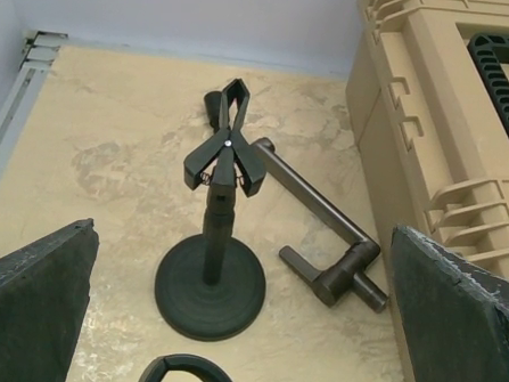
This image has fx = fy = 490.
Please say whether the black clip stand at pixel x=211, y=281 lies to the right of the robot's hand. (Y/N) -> N
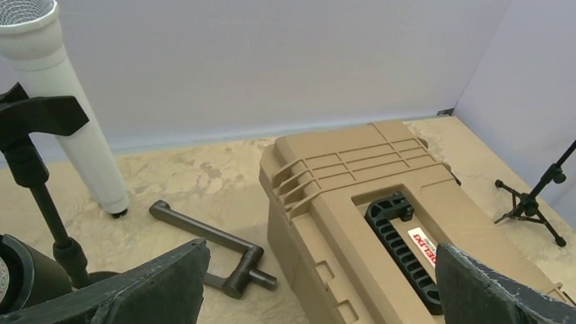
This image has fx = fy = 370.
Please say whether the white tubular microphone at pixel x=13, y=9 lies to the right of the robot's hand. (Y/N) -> N
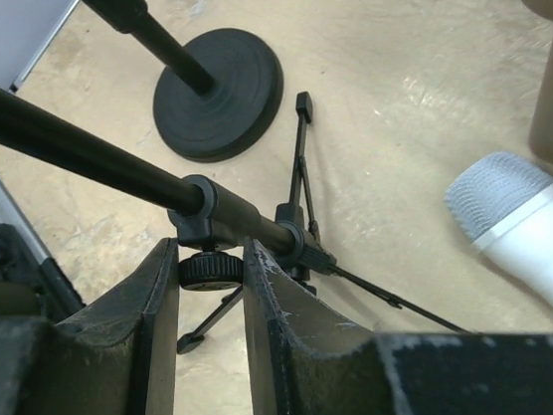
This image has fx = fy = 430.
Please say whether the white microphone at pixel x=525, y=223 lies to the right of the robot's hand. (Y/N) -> Y
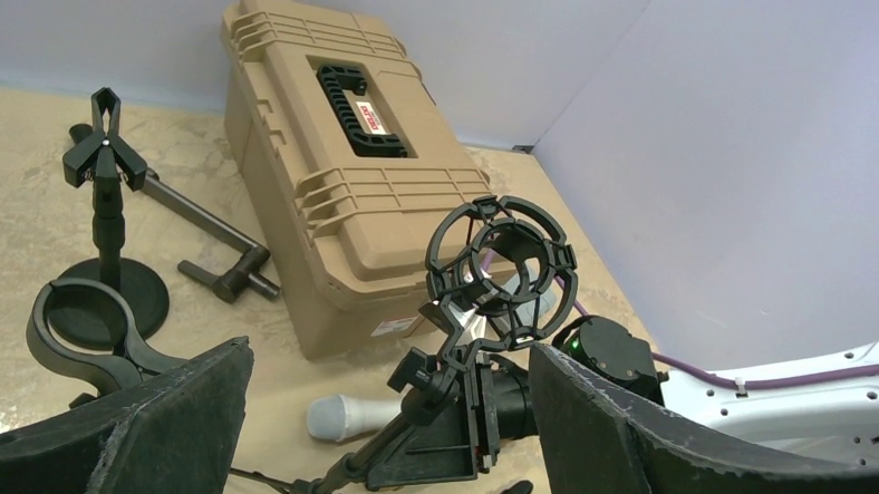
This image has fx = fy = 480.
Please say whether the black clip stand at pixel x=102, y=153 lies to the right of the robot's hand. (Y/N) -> N
